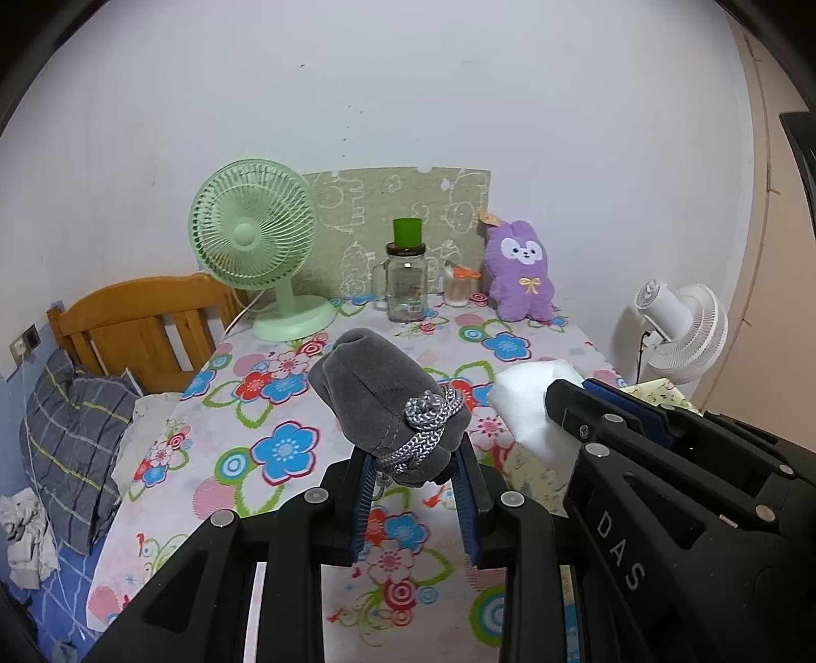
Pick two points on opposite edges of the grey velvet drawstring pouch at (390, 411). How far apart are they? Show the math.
Actual size ≈ 3.2 cm
Edge pixels: (358, 448), (427, 372)
Apparent size = √((427 - 358)² + (448 - 372)²) = 103 px
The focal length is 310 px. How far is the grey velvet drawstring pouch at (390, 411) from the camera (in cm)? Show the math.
Depth = focal length × actual size / apparent size = 310 × 3.2 / 103 = 9.6 cm
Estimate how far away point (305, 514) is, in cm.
6.9
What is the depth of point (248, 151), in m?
0.494
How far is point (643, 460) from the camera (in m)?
0.064
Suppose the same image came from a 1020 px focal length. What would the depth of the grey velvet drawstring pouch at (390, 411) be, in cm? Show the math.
Depth = focal length × actual size / apparent size = 1020 × 3.2 / 103 = 31.7 cm
